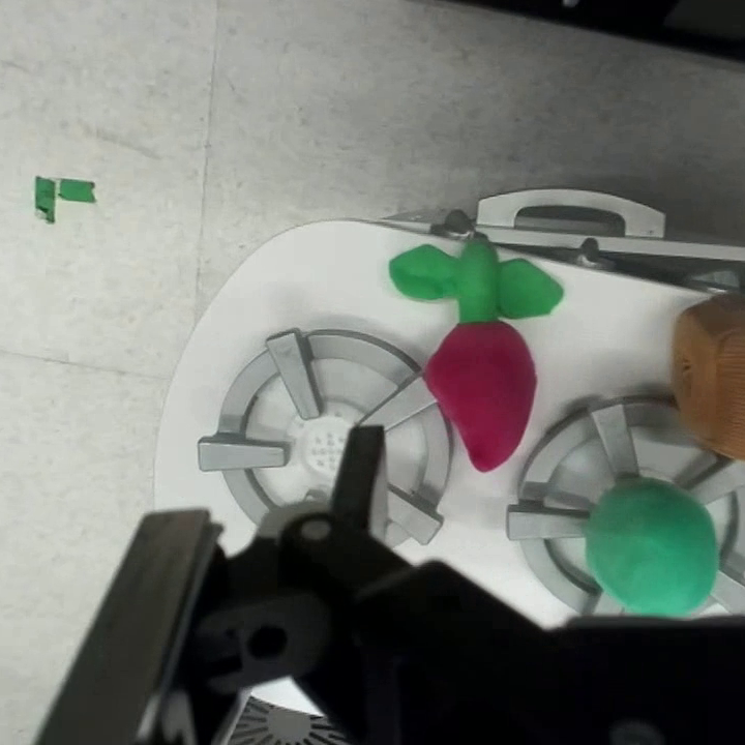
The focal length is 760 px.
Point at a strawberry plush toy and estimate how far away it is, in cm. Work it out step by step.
Pixel: (483, 387)
Endpoints: (464, 246), (524, 430)
Span in the image = sqrt((524 - 464)^2 + (430 - 246)^2) = 194 px
Actual span: about 9.9 cm
Distance from the camera = focal length * actual span / span in the image = 760 * 9.9 / 194 = 38.8 cm
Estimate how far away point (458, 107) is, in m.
0.82
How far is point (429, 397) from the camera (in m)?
0.39
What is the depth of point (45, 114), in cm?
86.0
